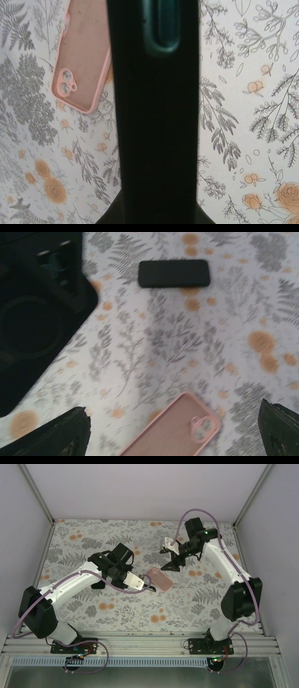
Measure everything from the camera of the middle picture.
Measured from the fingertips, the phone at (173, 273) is 14.3 inches away.
